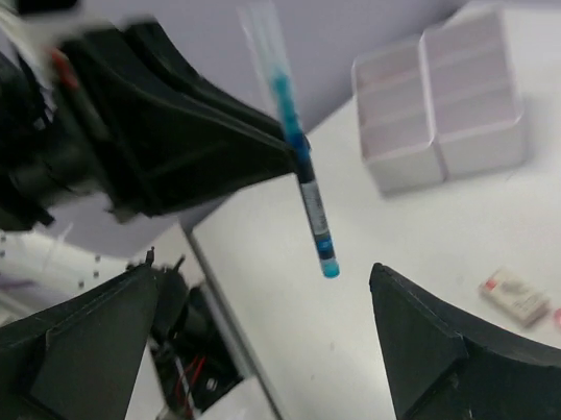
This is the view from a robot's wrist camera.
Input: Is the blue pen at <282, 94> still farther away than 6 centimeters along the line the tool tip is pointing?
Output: yes
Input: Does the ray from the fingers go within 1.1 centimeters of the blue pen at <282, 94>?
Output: no
